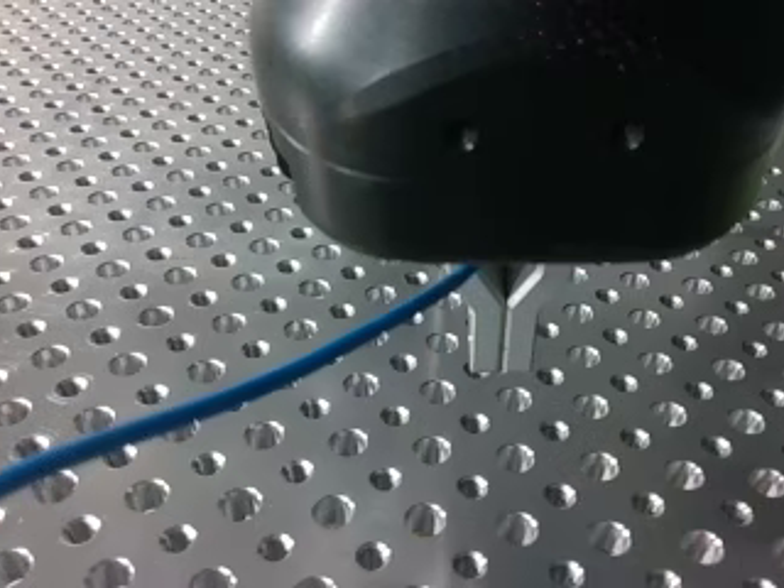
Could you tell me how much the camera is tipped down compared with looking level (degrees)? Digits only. 36
